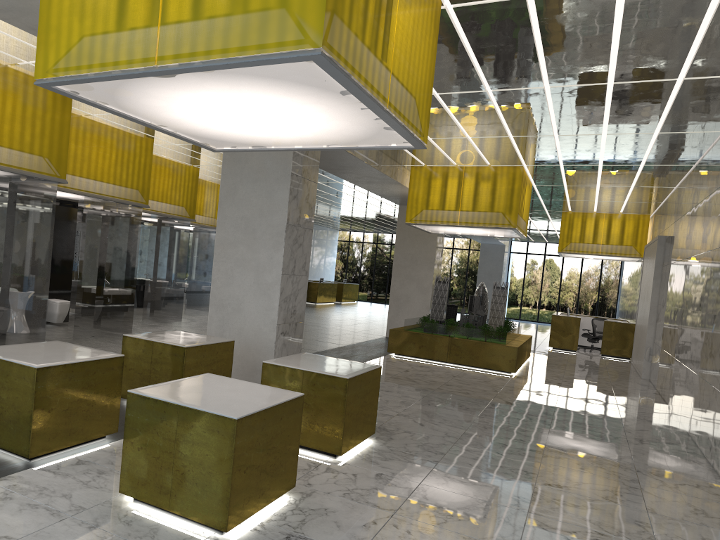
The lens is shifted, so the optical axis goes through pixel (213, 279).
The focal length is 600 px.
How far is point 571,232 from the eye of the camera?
83.4 ft

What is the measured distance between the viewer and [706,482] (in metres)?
8.65

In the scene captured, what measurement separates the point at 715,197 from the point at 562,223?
48.5 feet

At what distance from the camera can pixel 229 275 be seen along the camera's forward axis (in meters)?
12.5

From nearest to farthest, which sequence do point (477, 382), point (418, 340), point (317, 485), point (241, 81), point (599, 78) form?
point (241, 81) < point (317, 485) < point (599, 78) < point (477, 382) < point (418, 340)

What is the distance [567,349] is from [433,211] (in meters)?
12.2

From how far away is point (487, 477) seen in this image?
313 inches

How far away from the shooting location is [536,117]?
38.6 ft

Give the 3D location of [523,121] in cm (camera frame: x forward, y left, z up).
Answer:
(1220, -630, 319)

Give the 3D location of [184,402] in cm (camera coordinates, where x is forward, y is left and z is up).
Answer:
(578, 29, -119)

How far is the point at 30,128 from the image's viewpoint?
39.5ft

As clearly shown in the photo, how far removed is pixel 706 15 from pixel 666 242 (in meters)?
14.1

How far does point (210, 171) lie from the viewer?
23.5 metres

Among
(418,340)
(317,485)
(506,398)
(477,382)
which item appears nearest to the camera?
(317,485)

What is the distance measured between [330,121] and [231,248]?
6.13 metres

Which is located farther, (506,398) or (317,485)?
(506,398)

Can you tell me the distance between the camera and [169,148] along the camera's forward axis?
750 inches

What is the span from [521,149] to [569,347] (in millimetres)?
14207

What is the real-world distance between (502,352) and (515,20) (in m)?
11.9

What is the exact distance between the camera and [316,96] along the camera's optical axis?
5.58m

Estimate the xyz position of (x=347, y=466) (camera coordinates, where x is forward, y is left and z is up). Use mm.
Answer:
(7881, -1744, -2461)

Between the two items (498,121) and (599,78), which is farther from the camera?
(498,121)

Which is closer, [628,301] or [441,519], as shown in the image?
[441,519]
